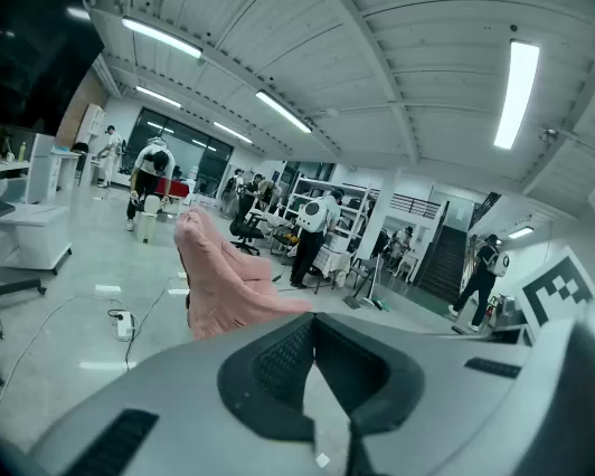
**How far into the scene is the spot at pixel column 388, row 143, counting from the camera (metres)? Tell me briefly.**
2.72 m, roughly.

**From the spot at pixel column 388, row 143, how far is the pink chair at column 223, row 282 (metres)? Tell me briefly.**
About 3.56 m apart.

**How much distance separates the camera from the pink chair at column 223, row 282 (metres)? Tell me briefly.**
Approximately 0.56 m.

**Figure out the depth difference between the spot at pixel column 348, row 217 and the closer spot at pixel column 301, row 245
In metres, please. Tell me briefly.**
0.97 m farther.

**whats closer to the camera the spot at pixel column 274, row 102 or the spot at pixel column 281, row 231
Tell me briefly.**
Looks like the spot at pixel column 274, row 102.

**closest to cam between the spot at pixel column 370, row 249 and the spot at pixel column 317, row 218? Tell me briefly.**
the spot at pixel column 317, row 218

